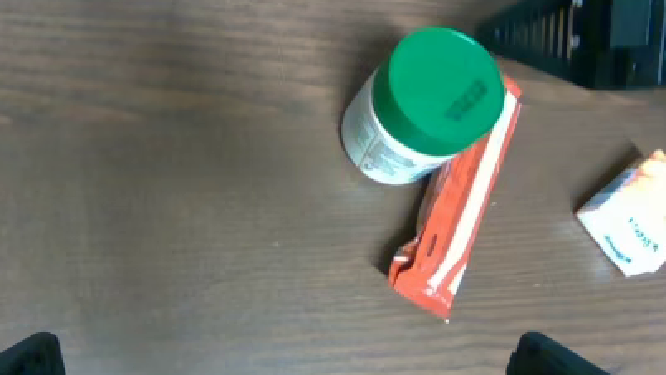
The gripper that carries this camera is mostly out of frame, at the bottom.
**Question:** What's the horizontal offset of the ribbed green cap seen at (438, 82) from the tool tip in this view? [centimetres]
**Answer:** 8.0 centimetres to the right

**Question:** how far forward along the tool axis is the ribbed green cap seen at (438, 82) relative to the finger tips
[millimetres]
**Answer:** 197 millimetres

